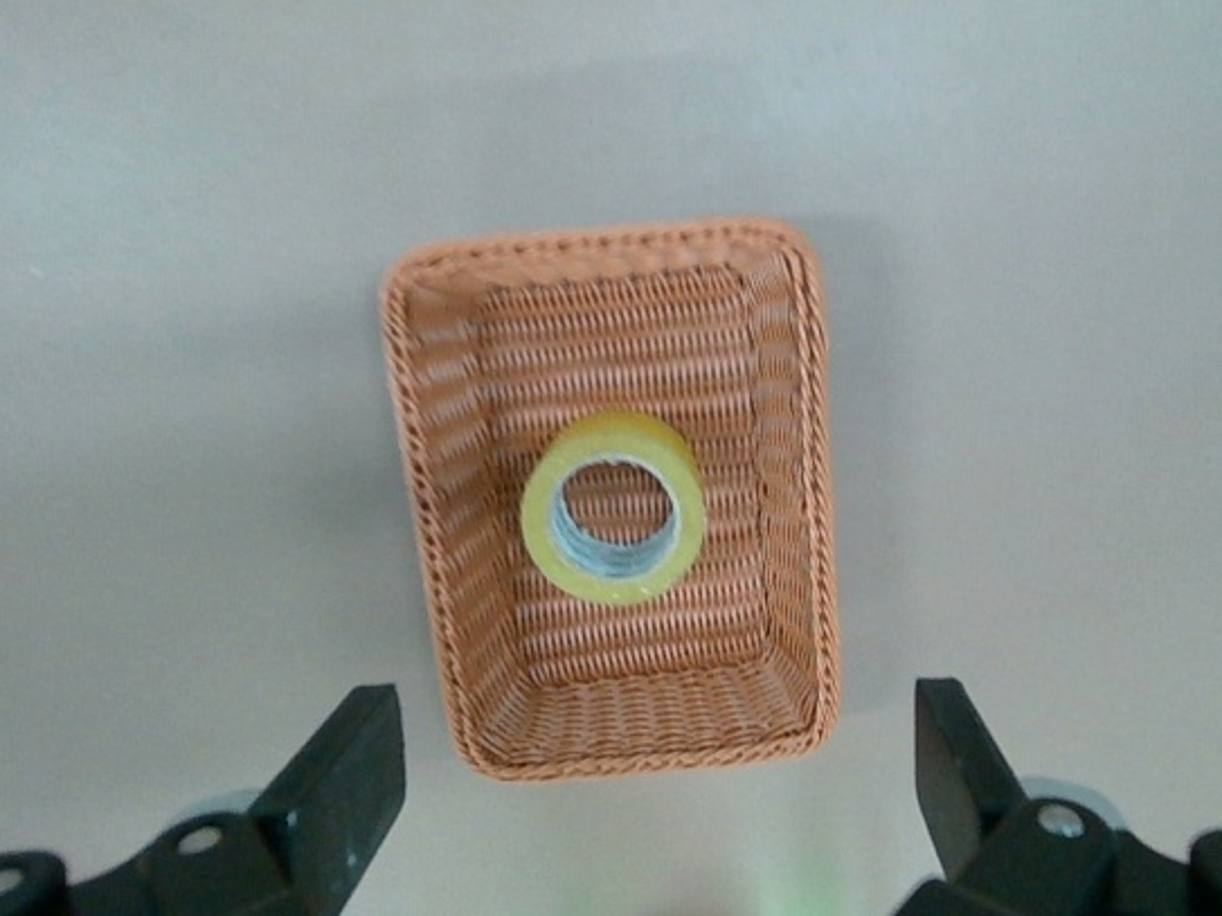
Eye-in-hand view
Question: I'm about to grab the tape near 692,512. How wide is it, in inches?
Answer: about 4.4 inches

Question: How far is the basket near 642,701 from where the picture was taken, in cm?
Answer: about 58.0 centimeters

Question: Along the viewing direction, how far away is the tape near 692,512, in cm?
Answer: about 52.7 centimeters

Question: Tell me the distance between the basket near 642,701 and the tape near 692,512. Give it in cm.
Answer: about 14.9 centimeters

